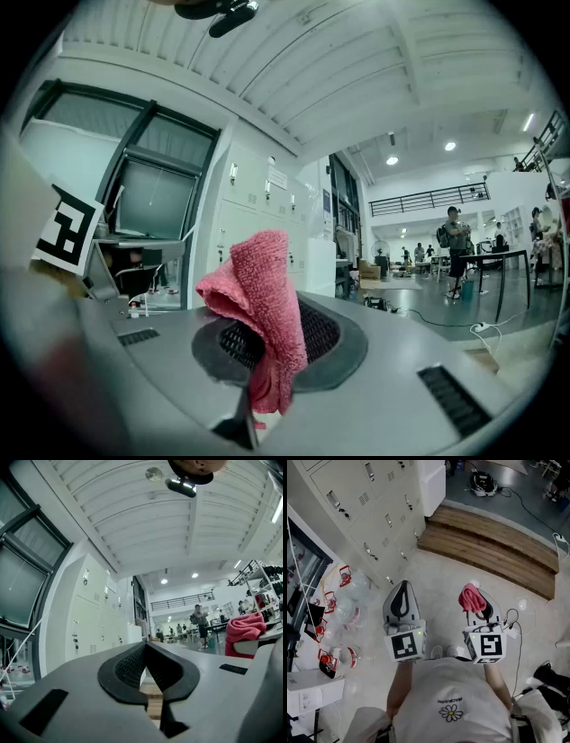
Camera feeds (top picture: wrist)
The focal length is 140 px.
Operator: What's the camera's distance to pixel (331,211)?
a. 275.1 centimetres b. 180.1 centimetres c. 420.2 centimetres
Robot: a
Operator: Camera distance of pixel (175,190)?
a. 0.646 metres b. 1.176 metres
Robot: b
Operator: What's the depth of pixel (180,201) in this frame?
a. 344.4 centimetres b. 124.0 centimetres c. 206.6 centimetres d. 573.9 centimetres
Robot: b
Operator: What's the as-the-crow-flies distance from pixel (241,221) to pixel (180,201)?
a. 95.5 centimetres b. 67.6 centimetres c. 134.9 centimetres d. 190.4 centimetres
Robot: a
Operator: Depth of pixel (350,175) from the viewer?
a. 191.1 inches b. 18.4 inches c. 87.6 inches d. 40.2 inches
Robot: a
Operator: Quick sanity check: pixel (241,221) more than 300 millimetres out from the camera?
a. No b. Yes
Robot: b
